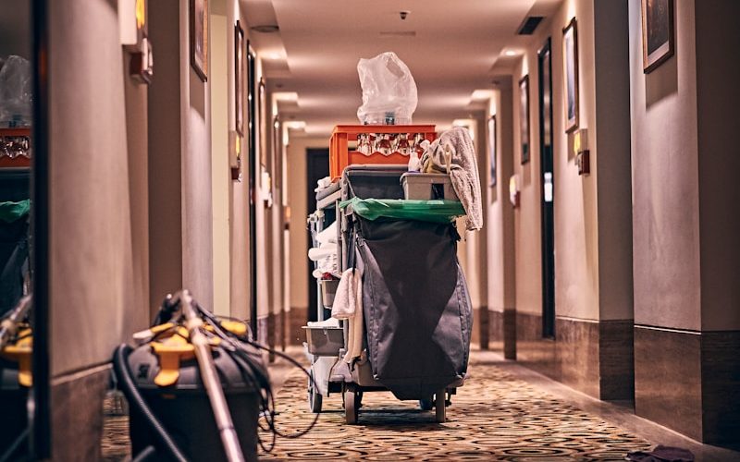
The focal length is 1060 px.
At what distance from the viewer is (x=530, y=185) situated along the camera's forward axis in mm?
9922

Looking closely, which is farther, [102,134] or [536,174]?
[536,174]

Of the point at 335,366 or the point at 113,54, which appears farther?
the point at 335,366

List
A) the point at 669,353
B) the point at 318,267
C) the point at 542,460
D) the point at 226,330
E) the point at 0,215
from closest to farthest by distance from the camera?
the point at 0,215 < the point at 226,330 < the point at 542,460 < the point at 669,353 < the point at 318,267

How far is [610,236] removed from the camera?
707cm

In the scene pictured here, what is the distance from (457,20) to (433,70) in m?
2.10

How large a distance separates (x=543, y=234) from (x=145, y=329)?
5.88 meters

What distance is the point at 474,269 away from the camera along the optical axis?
14391 mm

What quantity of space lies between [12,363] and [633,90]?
440cm

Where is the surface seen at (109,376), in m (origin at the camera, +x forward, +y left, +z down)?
(3.05, 0.75, 0.42)

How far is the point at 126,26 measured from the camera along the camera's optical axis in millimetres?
3594

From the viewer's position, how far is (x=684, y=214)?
511cm

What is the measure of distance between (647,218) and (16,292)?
4119 mm

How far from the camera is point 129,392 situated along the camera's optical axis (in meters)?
2.84

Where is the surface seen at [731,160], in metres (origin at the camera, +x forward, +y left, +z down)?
(4.91, -1.68, -0.33)

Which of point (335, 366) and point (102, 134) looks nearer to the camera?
point (102, 134)

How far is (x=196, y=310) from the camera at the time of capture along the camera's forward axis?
10.7ft

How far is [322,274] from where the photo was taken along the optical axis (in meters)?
6.12

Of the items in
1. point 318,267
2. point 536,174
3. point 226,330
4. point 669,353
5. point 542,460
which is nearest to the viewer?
point 226,330

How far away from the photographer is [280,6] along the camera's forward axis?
8.22 meters

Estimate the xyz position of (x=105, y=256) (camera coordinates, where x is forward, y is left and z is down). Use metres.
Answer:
(3.22, 0.80, 0.08)

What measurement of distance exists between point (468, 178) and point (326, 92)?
685 centimetres

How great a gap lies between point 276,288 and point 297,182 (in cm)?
390
